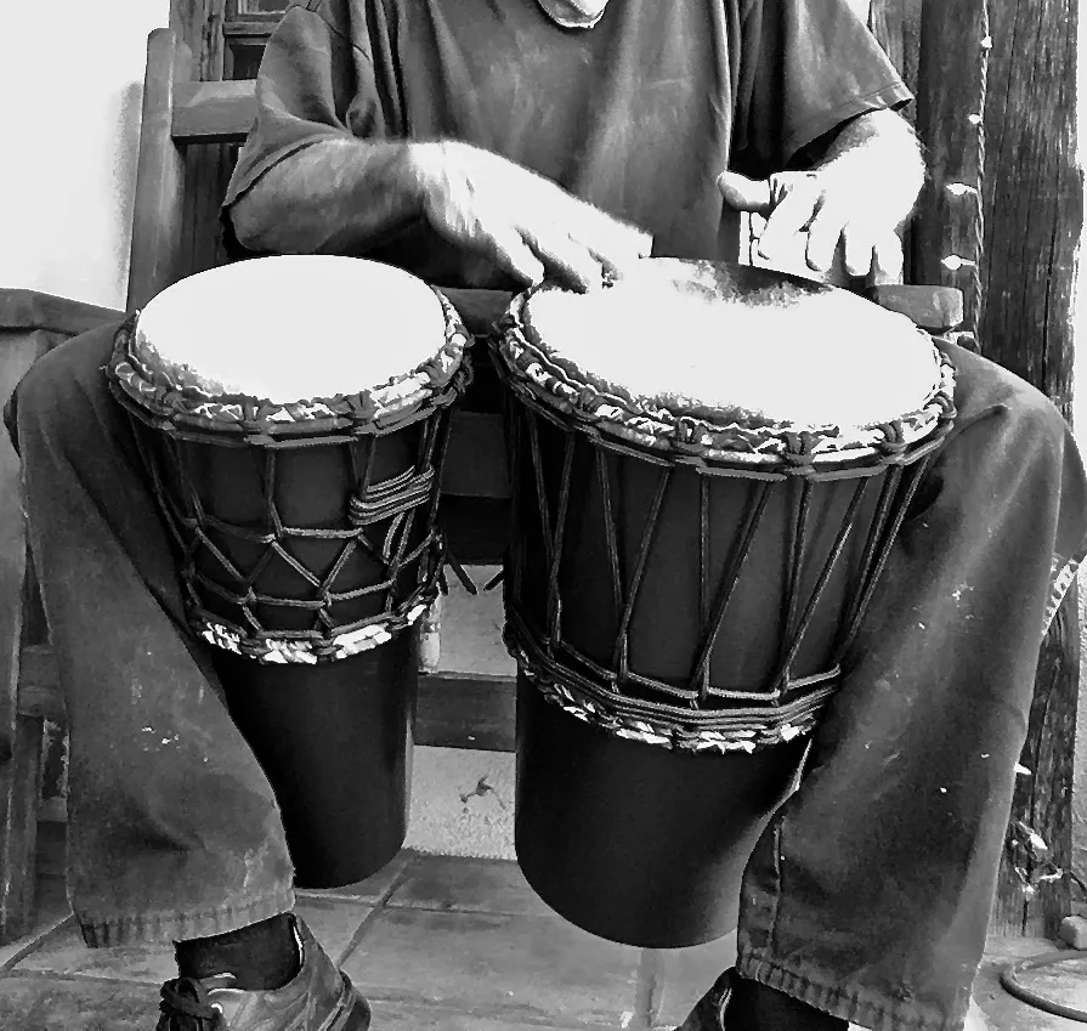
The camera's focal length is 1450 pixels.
Operator: How far away from the viewer does the drum shell at (637, 792) sit?
Robot: 92cm
Operator: How far away from the viewer does the drum rim at (701, 428) sit?
Robot: 84cm
Operator: How far away from the viewer does the sneaker at (267, 1007) sit?
Robot: 97cm
Operator: How far away from the viewer does the spot at (511, 221) sit?
Robot: 97cm
Operator: How far away from the viewer does the small djembe drum at (690, 566) sit?
Robot: 89cm
Operator: How far away from the viewer does the spot at (759, 114) sit?
Robot: 124cm
Operator: The spot at (548, 392) or the spot at (363, 41): which one is nearer the camera?
Robot: the spot at (548, 392)
